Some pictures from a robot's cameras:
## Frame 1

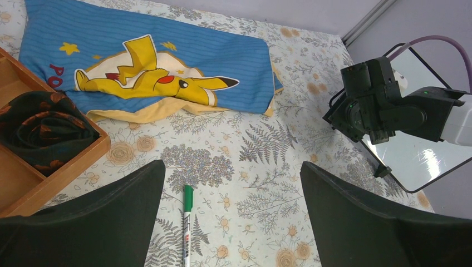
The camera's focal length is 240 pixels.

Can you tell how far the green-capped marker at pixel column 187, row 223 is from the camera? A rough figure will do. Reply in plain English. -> The camera's distance to the green-capped marker at pixel column 187, row 223 comes out to 14 in.
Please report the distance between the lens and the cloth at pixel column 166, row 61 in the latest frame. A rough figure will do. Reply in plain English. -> The picture puts the cloth at pixel column 166, row 61 in the latest frame at a depth of 18 in.
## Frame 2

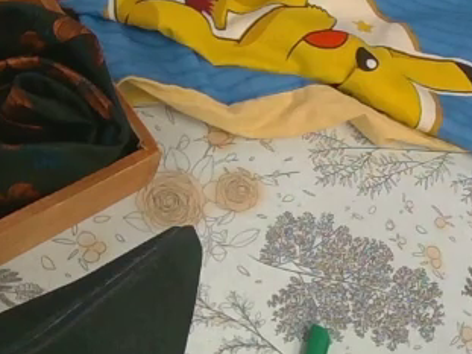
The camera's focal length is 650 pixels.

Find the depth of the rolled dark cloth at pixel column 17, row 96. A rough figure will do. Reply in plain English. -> The rolled dark cloth at pixel column 17, row 96 appears at a camera distance of 14 in.
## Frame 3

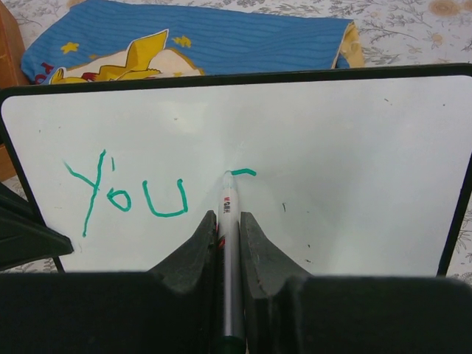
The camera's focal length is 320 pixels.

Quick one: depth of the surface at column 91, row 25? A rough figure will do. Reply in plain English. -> Measured from the camera, the surface at column 91, row 25 is 20 in away.
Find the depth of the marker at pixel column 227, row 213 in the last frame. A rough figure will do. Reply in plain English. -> The marker at pixel column 227, row 213 in the last frame lies at roughly 6 in from the camera.
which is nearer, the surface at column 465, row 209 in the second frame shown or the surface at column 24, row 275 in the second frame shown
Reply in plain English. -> Between the surface at column 465, row 209 in the second frame shown and the surface at column 24, row 275 in the second frame shown, the lens is nearest to the surface at column 24, row 275 in the second frame shown.
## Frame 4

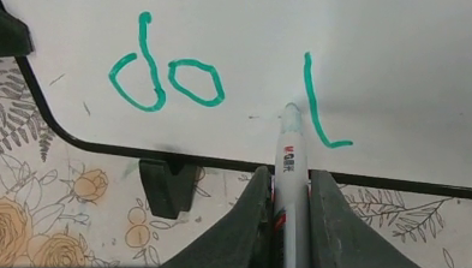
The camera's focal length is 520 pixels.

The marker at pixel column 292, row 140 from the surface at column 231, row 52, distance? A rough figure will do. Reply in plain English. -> Taking depth into account, the marker at pixel column 292, row 140 and the surface at column 231, row 52 are 2 in apart.
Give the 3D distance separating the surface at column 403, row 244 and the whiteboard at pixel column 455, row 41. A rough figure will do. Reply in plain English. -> The actual distance between the surface at column 403, row 244 and the whiteboard at pixel column 455, row 41 is close to 4 in.
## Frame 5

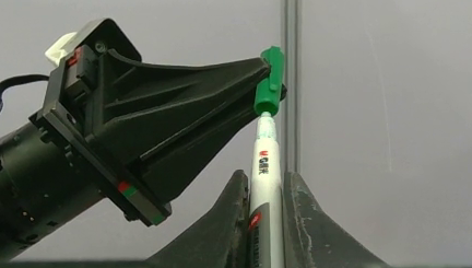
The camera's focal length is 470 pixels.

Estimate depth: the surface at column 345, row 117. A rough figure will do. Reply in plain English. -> The surface at column 345, row 117 is at a depth of 36 in.
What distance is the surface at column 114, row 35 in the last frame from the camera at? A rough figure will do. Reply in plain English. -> In camera coordinates, the surface at column 114, row 35 in the last frame has a depth of 13 in.
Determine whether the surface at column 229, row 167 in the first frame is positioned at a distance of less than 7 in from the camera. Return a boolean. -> False
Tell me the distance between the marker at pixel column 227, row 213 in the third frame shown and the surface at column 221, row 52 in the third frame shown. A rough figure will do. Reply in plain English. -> The segment joining the marker at pixel column 227, row 213 in the third frame shown and the surface at column 221, row 52 in the third frame shown has a length of 14 in.
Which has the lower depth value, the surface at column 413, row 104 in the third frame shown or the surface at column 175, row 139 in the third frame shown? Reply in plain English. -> The surface at column 413, row 104 in the third frame shown and the surface at column 175, row 139 in the third frame shown differ in depth, and the closer of them is the surface at column 413, row 104 in the third frame shown.
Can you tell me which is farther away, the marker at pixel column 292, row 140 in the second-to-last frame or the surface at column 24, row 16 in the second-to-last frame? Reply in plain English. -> For the marker at pixel column 292, row 140 in the second-to-last frame versus the surface at column 24, row 16 in the second-to-last frame, the deeper object is the surface at column 24, row 16 in the second-to-last frame.
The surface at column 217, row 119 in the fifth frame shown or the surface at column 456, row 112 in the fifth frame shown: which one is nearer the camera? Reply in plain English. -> Of the surface at column 217, row 119 in the fifth frame shown and the surface at column 456, row 112 in the fifth frame shown, the shallower in depth is the surface at column 217, row 119 in the fifth frame shown.
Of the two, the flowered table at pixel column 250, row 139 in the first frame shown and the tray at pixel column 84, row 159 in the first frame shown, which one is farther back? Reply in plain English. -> Between the flowered table at pixel column 250, row 139 in the first frame shown and the tray at pixel column 84, row 159 in the first frame shown, the greater distance from the camera belongs to the flowered table.
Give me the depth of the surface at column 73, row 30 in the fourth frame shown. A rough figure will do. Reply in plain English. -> From the lens, the surface at column 73, row 30 in the fourth frame shown is about 9 in away.
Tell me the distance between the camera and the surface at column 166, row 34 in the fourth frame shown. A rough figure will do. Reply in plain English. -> The camera's distance to the surface at column 166, row 34 in the fourth frame shown comes out to 8 in.
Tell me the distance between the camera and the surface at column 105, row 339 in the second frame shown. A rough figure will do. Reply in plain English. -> From the lens, the surface at column 105, row 339 in the second frame shown is about 4 in away.
